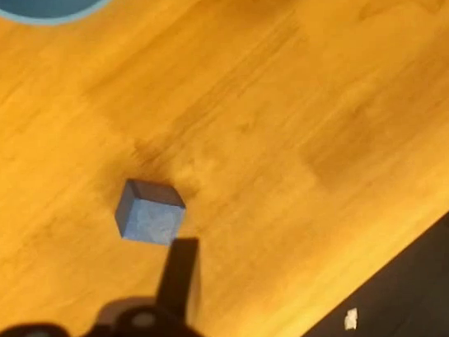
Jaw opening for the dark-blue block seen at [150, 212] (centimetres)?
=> 4.1 centimetres
